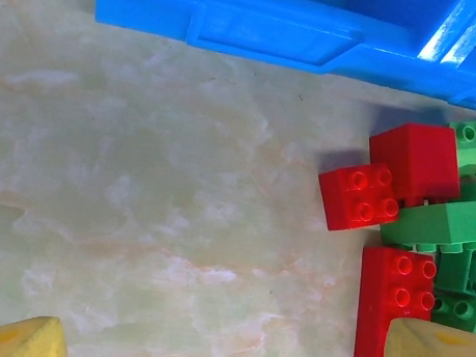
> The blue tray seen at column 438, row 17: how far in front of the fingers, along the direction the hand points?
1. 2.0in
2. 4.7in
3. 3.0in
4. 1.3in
2. 4.7in
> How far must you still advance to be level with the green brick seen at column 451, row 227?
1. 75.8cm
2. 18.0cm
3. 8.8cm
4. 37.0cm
3. 8.8cm
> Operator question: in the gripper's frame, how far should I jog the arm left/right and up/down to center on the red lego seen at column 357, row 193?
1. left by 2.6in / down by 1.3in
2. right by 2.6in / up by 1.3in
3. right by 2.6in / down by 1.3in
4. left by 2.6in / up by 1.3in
3. right by 2.6in / down by 1.3in
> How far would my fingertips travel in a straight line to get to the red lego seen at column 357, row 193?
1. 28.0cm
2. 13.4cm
2. 13.4cm
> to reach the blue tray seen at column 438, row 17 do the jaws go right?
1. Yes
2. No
1. Yes
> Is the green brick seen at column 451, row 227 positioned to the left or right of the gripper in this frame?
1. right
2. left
1. right
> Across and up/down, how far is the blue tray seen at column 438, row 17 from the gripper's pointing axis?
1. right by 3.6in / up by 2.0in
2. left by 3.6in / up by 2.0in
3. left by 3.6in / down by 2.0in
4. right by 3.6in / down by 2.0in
1. right by 3.6in / up by 2.0in
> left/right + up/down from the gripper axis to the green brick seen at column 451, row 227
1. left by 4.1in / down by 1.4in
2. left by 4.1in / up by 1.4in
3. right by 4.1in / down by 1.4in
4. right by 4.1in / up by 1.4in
3. right by 4.1in / down by 1.4in
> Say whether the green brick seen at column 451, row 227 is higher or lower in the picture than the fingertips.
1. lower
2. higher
2. higher
